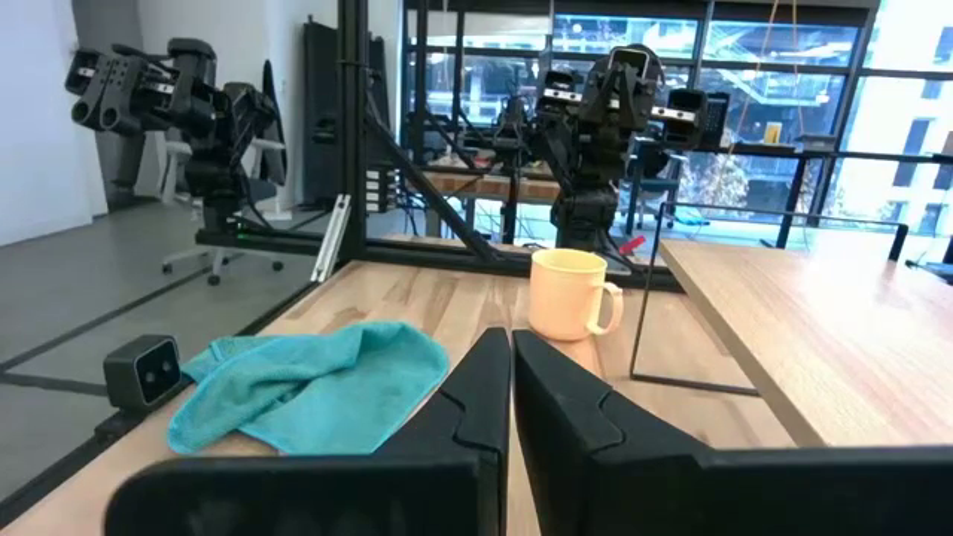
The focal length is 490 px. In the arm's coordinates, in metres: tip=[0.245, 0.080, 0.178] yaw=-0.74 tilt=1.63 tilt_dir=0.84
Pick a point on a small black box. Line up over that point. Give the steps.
Small black box: pixel (140, 365)
Going straight down, the gripper lands: below the picture
Error right in the picture ≈ -0.261 m
Error up in the picture ≈ 0.231 m
Picture right, in the arm's axes = (cos(yaw), sin(yaw)) = (cos(-0.74), sin(-0.74)) = (0.738, -0.674)
Picture up, in the arm's axes = (-sin(yaw), cos(yaw)) = (0.674, 0.738)
Move = error right × picture right + error up × picture up = -0.261 × (0.738, -0.674) + 0.231 × (0.674, 0.738) = (-0.037, 0.346) m
Target = tip + move = (0.245, 0.080) + (-0.037, 0.346) = (0.208, 0.426) m
Length of the move = √((-0.037)² + 0.346²) = 0.348 m
Lined up already (within 0.02 m)? 0.348 ≥ 0.02, so no
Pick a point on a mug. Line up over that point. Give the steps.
Mug: pixel (568, 276)
Going straight down, the gripper lands: below the picture
Error right in the picture ≈ 0.097 m
Error up in the picture ≈ 0.411 m
Picture right, in the arm's axes = (cos(yaw), sin(yaw)) = (cos(-0.74), sin(-0.74)) = (0.738, -0.674)
Picture up, in the arm's axes = (-sin(yaw), cos(yaw)) = (0.674, 0.738)
Move = error right × picture right + error up × picture up = 0.097 × (0.738, -0.674) + 0.411 × (0.674, 0.738) = (0.349, 0.238) m
Target = tip + move = (0.245, 0.080) + (0.349, 0.238) = (0.594, 0.318) m
Length of the move = √(0.349² + 0.238²) = 0.422 m
Lined up already (within 0.02 m)? 0.422 ≥ 0.02, so no
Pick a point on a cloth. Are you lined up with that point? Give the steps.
Cloth: pixel (319, 393)
Going straight down, the gripper lands: below the picture
Error right in the picture ≈ -0.132 m
Error up in the picture ≈ 0.259 m
Picture right, in the arm's axes = (cos(yaw), sin(yaw)) = (cos(-0.74), sin(-0.74)) = (0.738, -0.674)
Picture up, in the arm's axes = (-sin(yaw), cos(yaw)) = (0.674, 0.738)
Move = error right × picture right + error up × picture up = -0.132 × (0.738, -0.674) + 0.259 × (0.674, 0.738) = (0.077, 0.280) m
Target = tip + move = (0.245, 0.080) + (0.077, 0.280) = (0.322, 0.360) m
Length of the move = √(0.077² + 0.280²) = 0.290 m
Lined up (within 0.02 m)? 0.290 ≥ 0.02, so no
